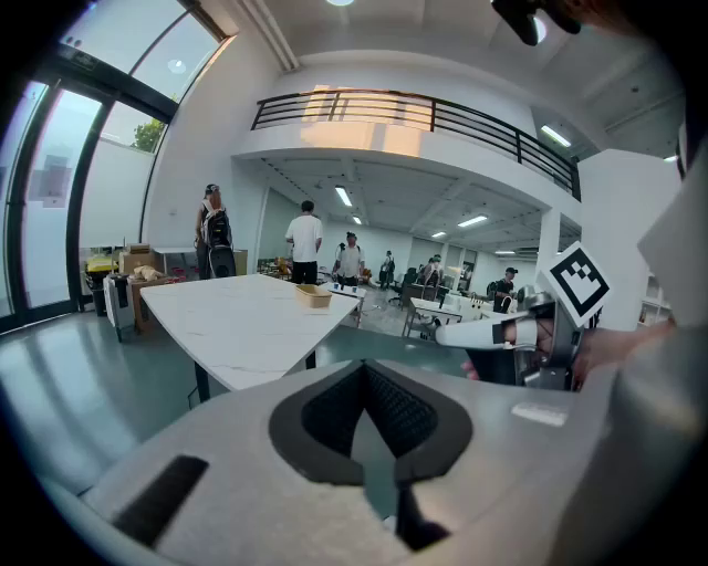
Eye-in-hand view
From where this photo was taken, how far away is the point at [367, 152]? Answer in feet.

Measured from the camera, the point at [367, 152] is 6.5 feet away.

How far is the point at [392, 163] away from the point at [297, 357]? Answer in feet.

The point at [297, 357] lies at a distance from the point at [392, 163] of about 10.2 feet.

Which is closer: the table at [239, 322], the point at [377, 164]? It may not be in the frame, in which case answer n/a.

Looking at the table at [239, 322] and the point at [377, 164], the camera sits closer to the table at [239, 322].

